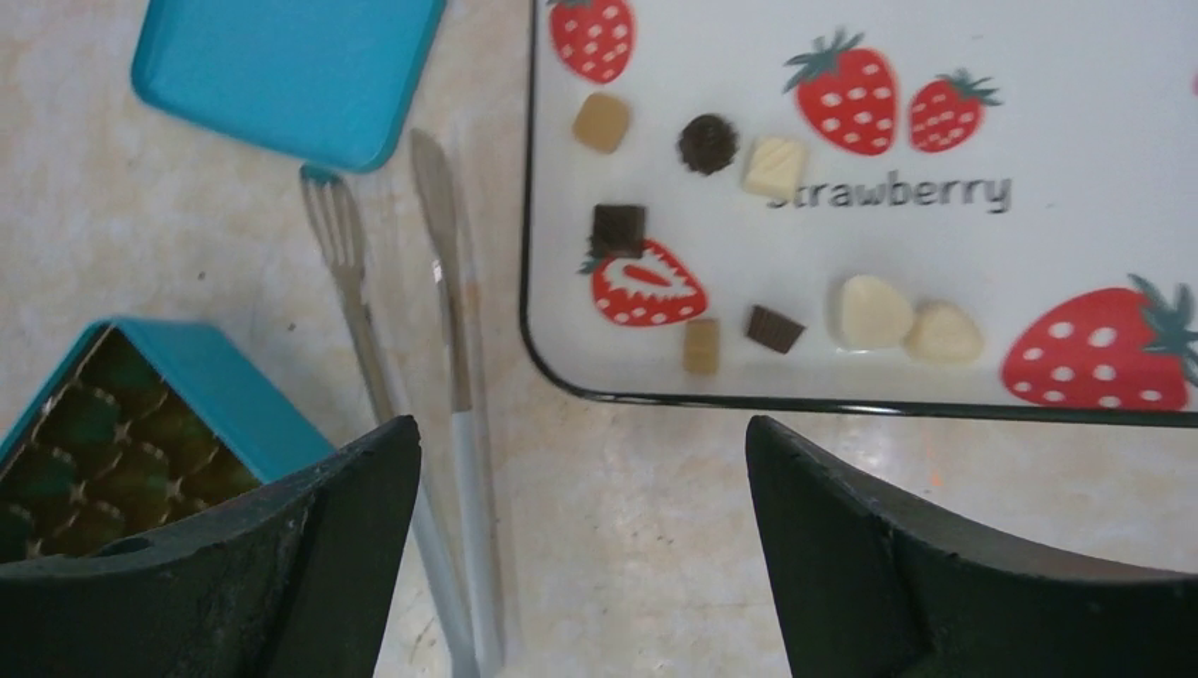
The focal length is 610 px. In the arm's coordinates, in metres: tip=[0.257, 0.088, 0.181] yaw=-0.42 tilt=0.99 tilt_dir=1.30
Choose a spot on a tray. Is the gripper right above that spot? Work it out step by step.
Tray: pixel (1033, 215)
Spot straight below the gripper: (662, 416)
Error right in the picture ≈ 0.173 m
Error up in the picture ≈ 0.091 m
Picture right, in the arm's axes = (cos(yaw), sin(yaw)) = (cos(-0.42), sin(-0.42)) = (0.913, -0.408)
Picture up, in the arm's axes = (-sin(yaw), cos(yaw)) = (0.408, 0.913)
Move = error right × picture right + error up × picture up = 0.173 × (0.913, -0.408) + 0.091 × (0.408, 0.913) = (0.195, 0.012) m
Goal = tip + move = (0.257, 0.088) + (0.195, 0.012) = (0.452, 0.100) m
Length of the move = √(0.195² + 0.012²) = 0.195 m
Lined up (within 0.02 m)? 0.195 ≥ 0.02, so no
